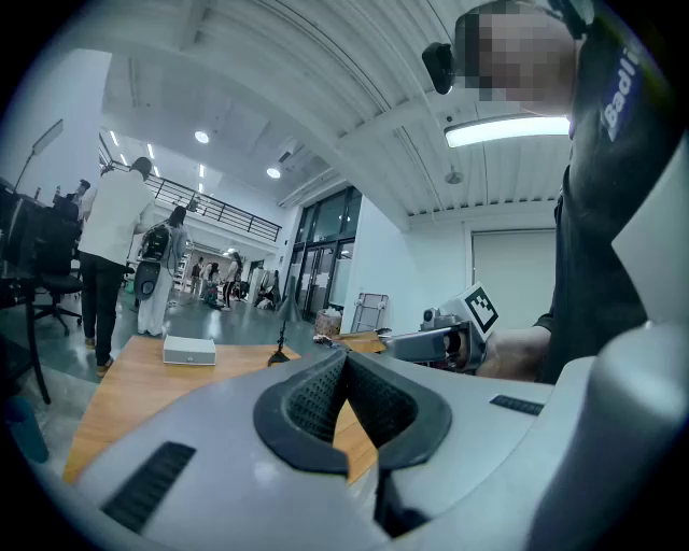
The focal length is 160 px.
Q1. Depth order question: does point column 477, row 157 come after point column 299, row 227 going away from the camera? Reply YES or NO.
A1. NO

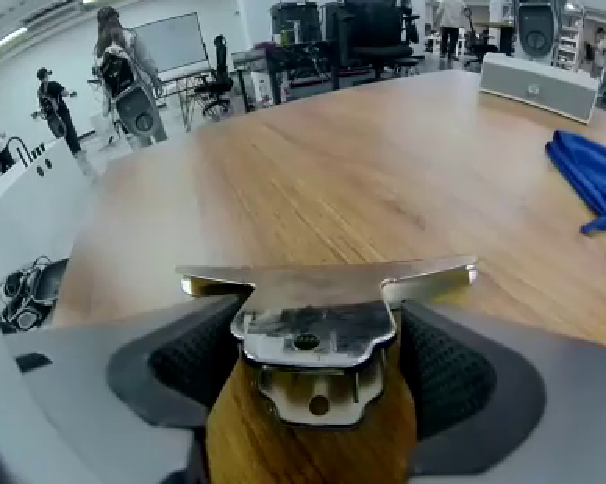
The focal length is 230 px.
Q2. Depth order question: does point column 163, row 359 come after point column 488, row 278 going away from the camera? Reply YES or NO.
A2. NO

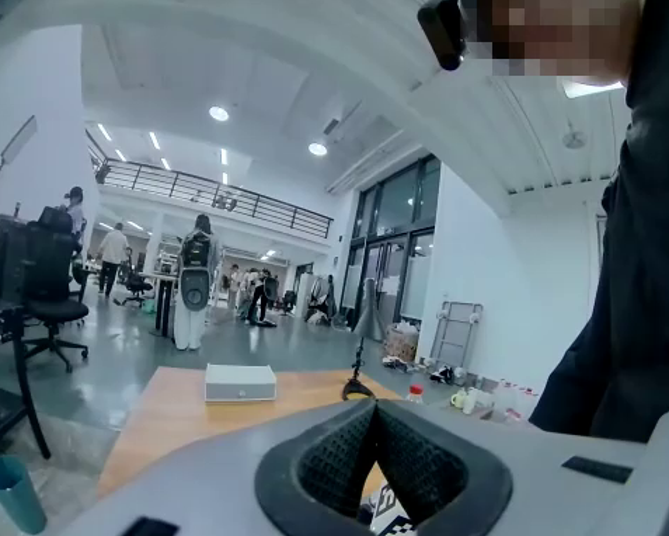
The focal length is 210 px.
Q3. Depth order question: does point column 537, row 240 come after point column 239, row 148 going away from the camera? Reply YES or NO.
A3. NO

